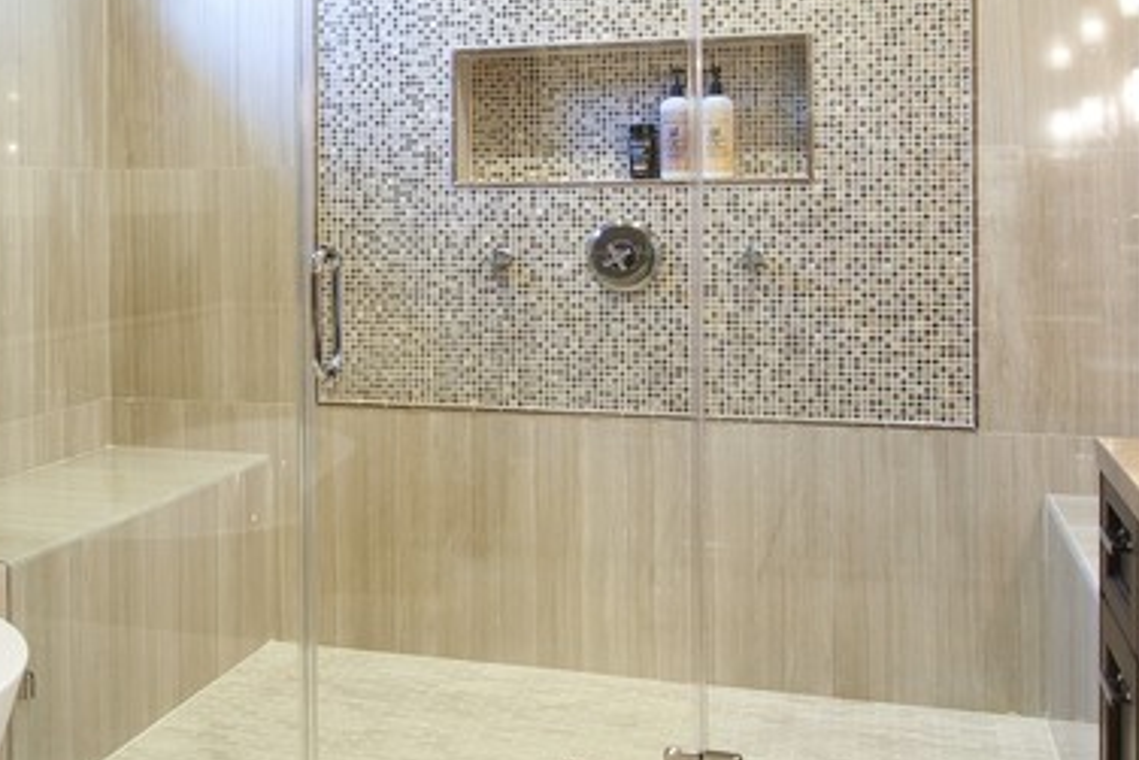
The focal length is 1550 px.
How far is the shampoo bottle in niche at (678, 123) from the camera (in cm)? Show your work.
Opposite edges: (674, 70), (678, 179)
True span ≈ 24.4 cm
Span in the image = √((678 − 674)² + (179 − 70)²) = 109 px
Depth = focal length × true span / span in the image = 1550 × 24.4 / 109 = 347.0 cm
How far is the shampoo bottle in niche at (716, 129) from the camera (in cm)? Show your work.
Opposite edges: (714, 69), (719, 178)
True span ≈ 24.1 cm
Span in the image = √((719 − 714)² + (178 − 69)²) = 109 px
Depth = focal length × true span / span in the image = 1550 × 24.1 / 109 = 342.7 cm
